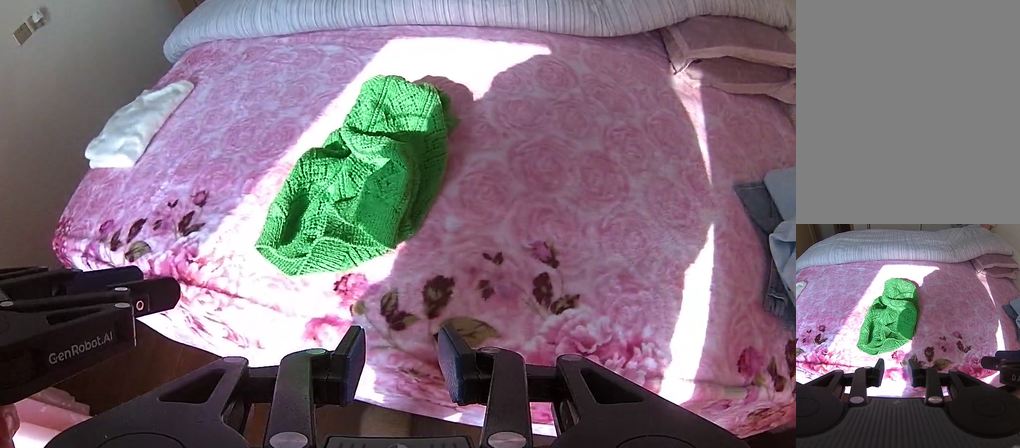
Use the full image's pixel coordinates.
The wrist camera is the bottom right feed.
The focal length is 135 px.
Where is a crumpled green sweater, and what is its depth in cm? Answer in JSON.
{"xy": [891, 317], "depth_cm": 51.6}
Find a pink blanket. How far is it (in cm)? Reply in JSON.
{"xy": [953, 308], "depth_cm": 61.5}
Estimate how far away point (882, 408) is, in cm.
5.7
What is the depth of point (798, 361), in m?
0.44
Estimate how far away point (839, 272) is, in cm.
80.2
